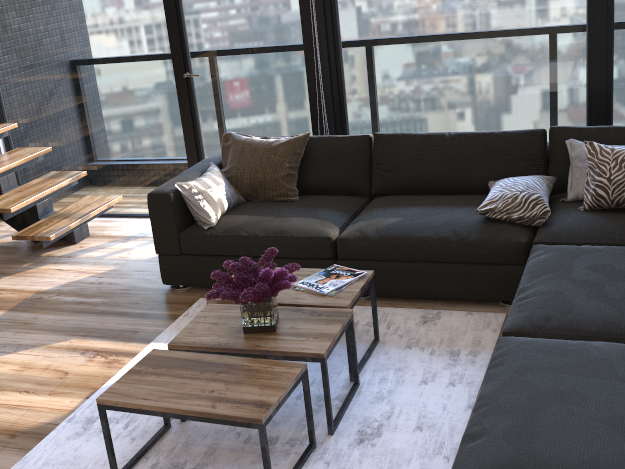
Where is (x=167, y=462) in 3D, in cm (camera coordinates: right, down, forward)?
(-55, 86, 330)

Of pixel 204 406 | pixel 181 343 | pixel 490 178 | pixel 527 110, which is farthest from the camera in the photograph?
pixel 527 110

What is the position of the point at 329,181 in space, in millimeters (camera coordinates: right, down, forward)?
(97, -307, 5166)

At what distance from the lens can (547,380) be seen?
2.88 m

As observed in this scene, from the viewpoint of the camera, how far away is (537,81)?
520 centimetres

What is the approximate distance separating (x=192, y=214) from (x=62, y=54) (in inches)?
81.4

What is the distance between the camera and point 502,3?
5120 millimetres

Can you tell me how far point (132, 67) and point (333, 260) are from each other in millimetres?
2363

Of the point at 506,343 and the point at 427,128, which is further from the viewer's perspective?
the point at 427,128

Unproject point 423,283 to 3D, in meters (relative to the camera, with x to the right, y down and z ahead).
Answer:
(0.55, 0.24, 4.42)

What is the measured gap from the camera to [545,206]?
4301mm

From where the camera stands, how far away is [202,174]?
5101 millimetres

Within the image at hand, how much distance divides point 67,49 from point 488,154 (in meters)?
3.10

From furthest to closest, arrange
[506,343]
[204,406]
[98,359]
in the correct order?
[98,359]
[506,343]
[204,406]

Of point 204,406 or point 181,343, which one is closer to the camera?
point 204,406

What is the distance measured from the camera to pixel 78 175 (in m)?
6.29

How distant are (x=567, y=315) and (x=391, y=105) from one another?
2.51 metres

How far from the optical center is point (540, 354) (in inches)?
121

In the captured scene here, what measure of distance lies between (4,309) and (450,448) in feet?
9.42

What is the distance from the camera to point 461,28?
524 cm

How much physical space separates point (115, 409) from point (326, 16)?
3166 millimetres

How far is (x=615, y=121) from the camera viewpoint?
5.13 meters

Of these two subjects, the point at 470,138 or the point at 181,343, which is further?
the point at 470,138
